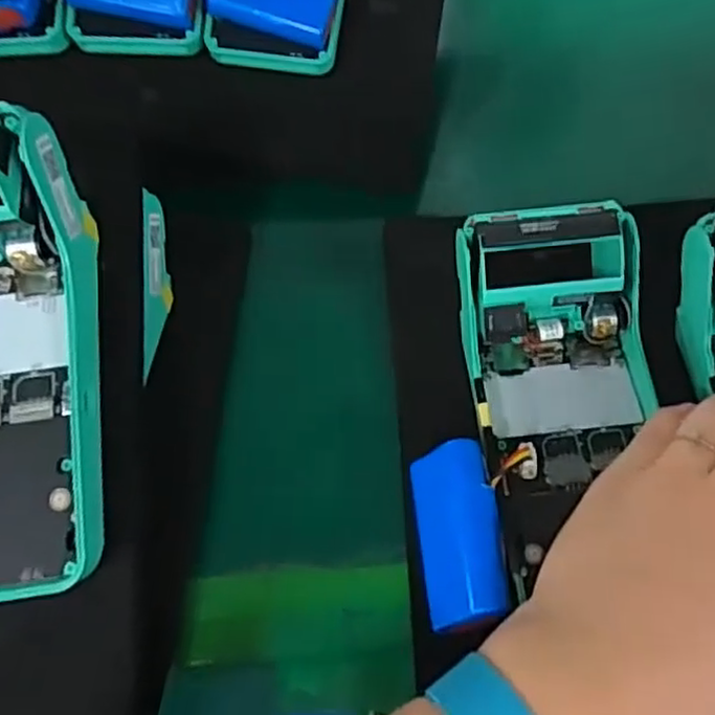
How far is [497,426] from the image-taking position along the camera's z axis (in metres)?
0.308

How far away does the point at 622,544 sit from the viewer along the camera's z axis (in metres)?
0.242

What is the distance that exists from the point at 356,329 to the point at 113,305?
0.127 meters

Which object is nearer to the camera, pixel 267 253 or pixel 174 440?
pixel 174 440

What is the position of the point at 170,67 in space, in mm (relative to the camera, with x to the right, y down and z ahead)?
(-104, -164, 400)

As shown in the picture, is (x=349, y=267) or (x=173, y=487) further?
(x=349, y=267)

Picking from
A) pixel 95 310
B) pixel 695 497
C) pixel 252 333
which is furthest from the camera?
pixel 252 333

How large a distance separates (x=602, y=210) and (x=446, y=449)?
4.77 inches

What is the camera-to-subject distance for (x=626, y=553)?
0.240 m

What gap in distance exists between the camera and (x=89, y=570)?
0.264 metres

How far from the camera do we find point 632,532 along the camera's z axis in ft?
0.797

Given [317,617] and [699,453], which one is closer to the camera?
[699,453]

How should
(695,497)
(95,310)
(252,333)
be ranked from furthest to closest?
1. (252,333)
2. (95,310)
3. (695,497)

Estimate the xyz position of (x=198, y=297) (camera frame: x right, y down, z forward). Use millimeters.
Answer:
(-81, -32, 373)

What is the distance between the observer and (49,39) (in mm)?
392

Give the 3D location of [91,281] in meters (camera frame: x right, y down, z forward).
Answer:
(-0.104, -0.031, 0.289)

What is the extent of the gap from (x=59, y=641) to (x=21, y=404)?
0.096 meters

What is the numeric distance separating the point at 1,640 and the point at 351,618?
13.2 centimetres

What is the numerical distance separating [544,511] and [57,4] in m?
0.366

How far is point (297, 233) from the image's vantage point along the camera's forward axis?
40.4cm

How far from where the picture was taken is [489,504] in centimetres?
27.5

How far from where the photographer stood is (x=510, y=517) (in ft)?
0.928

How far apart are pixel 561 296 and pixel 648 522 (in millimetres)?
101
